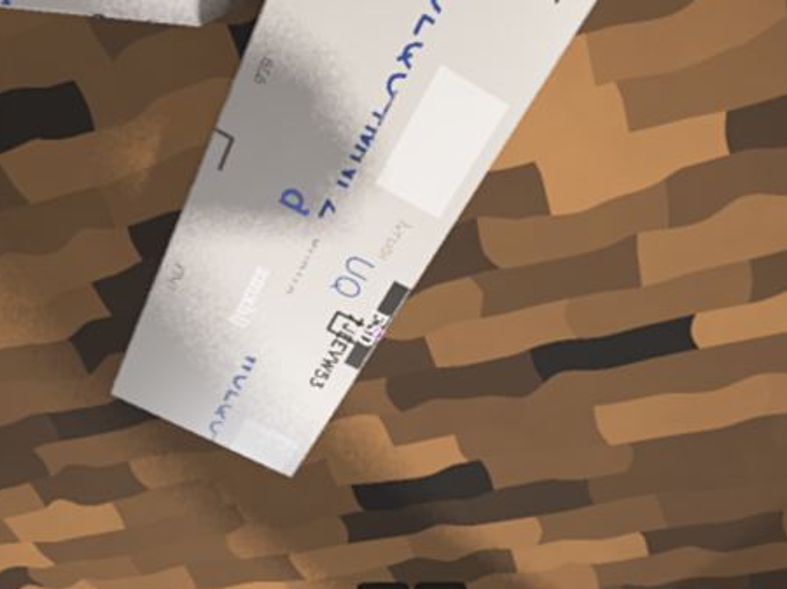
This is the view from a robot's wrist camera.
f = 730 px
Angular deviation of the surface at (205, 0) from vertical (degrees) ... 1
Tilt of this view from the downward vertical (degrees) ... 29
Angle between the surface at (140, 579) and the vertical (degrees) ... 90
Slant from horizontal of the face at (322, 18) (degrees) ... 0
